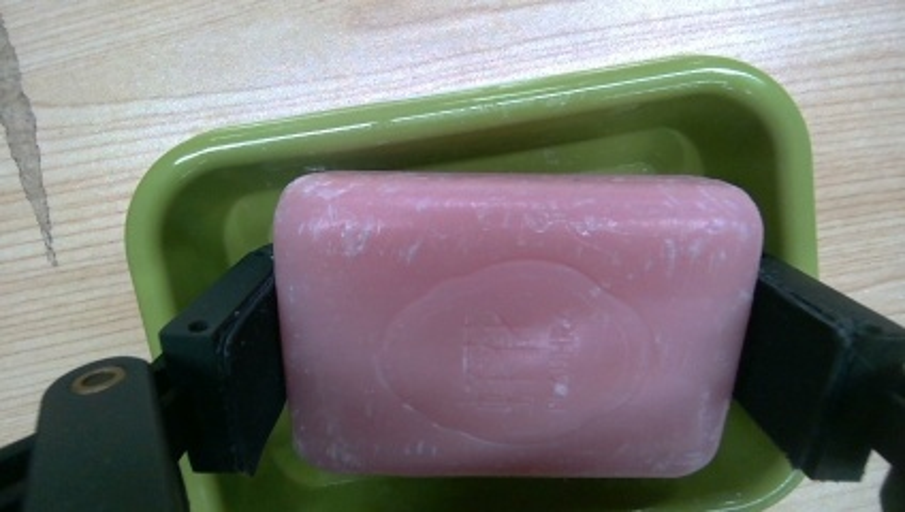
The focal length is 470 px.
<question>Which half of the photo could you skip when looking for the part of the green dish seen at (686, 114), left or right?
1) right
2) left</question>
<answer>2</answer>
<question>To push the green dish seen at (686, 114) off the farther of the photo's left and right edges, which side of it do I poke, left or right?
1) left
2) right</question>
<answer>2</answer>
